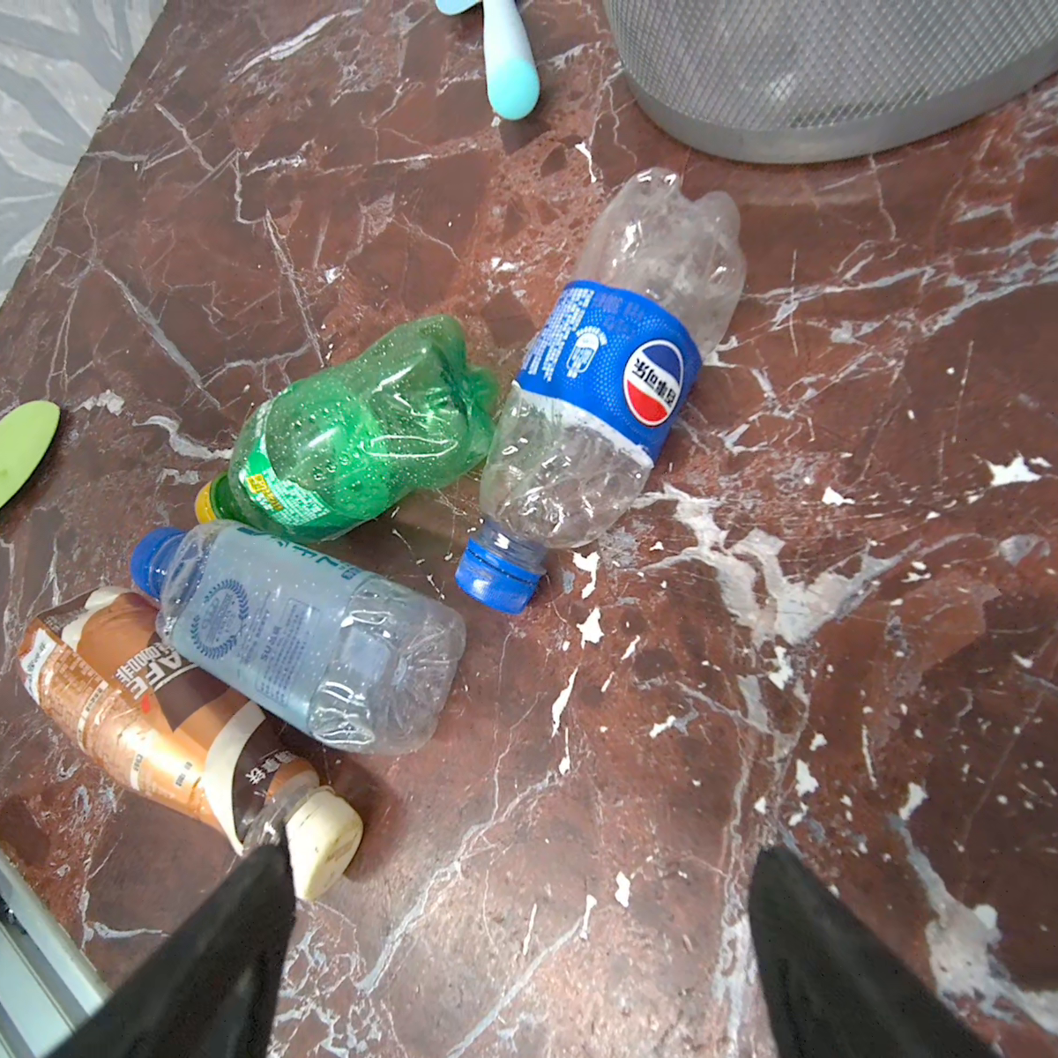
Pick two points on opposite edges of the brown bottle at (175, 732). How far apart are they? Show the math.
Actual size ≈ 16.5 cm
Edge pixels: (47, 611), (333, 881)
Apparent size = √((333 − 47)² + (881 − 611)²) = 393 px
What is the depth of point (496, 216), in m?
0.306
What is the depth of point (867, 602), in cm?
19.1
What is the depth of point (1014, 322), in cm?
19.8
